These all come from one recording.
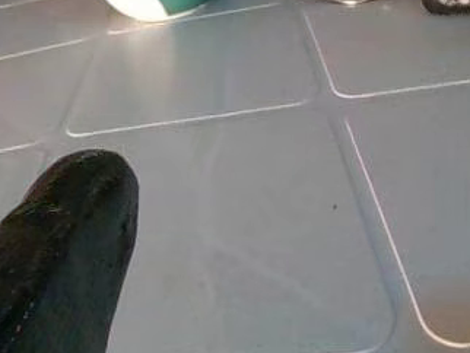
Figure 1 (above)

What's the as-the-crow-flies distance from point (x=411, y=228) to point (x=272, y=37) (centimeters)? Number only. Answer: 14.4
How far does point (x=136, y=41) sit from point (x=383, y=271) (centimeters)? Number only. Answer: 20.7
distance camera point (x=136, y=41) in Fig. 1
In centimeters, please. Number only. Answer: 30.4
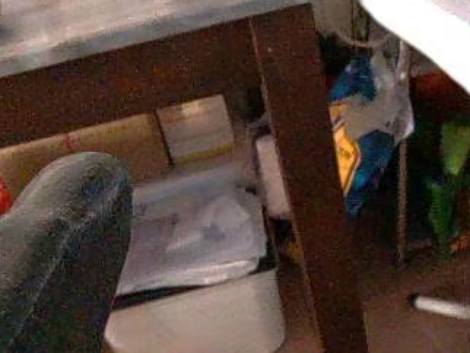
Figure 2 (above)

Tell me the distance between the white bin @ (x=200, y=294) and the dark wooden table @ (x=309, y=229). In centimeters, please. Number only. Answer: 33.8
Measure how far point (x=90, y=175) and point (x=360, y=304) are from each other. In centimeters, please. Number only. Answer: 70.9
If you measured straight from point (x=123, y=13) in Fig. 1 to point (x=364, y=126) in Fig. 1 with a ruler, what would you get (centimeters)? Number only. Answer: 18.0
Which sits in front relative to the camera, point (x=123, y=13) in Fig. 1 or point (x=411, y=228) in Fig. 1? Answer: point (x=411, y=228) in Fig. 1
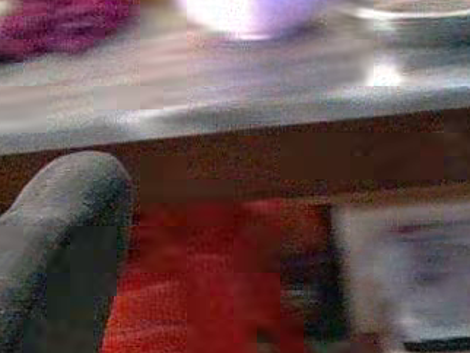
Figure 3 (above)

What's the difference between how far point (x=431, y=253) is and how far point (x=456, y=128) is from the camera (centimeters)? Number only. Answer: 51.4
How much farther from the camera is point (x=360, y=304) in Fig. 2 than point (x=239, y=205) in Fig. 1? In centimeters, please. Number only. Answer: 58.3
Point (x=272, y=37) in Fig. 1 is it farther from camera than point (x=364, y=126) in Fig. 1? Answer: Yes.
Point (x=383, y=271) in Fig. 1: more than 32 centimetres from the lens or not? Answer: No.
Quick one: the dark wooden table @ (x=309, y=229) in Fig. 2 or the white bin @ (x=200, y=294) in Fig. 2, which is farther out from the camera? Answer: white bin
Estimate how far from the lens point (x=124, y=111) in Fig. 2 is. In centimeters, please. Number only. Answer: 57.9
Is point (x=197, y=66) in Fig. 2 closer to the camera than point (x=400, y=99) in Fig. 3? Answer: No.
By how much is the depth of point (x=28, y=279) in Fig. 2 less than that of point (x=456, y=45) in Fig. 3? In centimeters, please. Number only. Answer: 33.6
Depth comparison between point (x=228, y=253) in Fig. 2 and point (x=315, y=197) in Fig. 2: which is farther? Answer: point (x=228, y=253) in Fig. 2
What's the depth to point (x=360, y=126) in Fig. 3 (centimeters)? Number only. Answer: 37.2
